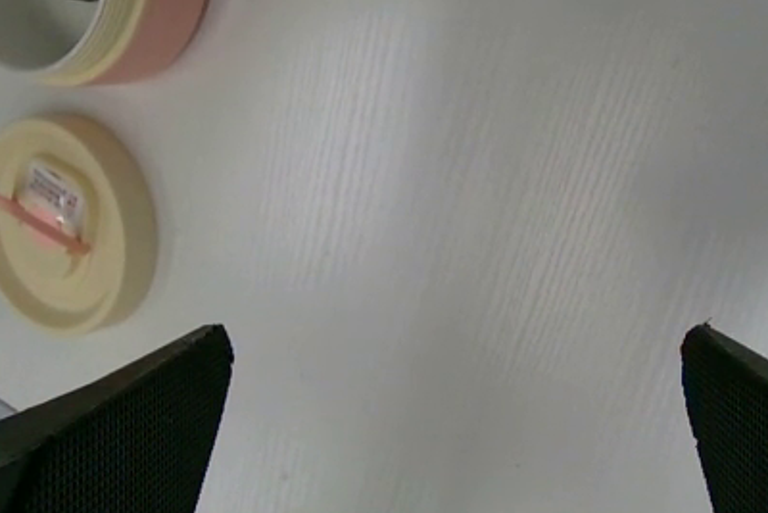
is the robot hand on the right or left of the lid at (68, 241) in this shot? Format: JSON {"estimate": "right"}
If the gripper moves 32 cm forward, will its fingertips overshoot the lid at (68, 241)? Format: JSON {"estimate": true}
